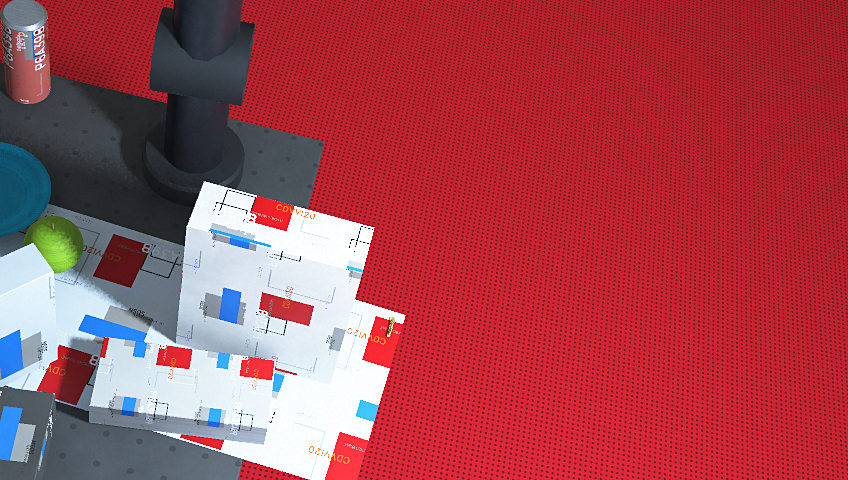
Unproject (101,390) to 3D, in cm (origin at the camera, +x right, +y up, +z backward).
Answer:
(-33.5, -15.6, -136.0)

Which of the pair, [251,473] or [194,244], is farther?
[251,473]

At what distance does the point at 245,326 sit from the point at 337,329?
104 millimetres

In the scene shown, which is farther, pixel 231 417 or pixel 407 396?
pixel 407 396

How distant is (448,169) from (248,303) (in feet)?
3.836

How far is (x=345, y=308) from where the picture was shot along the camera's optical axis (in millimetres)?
1339

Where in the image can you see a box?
[182,391]

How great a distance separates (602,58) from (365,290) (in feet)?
2.678

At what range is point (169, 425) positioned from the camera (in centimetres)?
137.5

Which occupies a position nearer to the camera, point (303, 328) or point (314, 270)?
point (314, 270)

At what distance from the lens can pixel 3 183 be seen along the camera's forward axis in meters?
1.528

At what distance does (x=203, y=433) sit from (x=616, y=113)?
59.12 inches

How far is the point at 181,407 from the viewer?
1367 millimetres

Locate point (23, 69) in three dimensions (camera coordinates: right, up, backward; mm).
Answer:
(-475, 202, -1555)

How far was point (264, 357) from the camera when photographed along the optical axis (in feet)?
4.731

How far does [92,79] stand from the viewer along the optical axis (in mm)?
2448

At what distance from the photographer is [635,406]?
2.264 m

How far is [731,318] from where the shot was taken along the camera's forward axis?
241.9cm
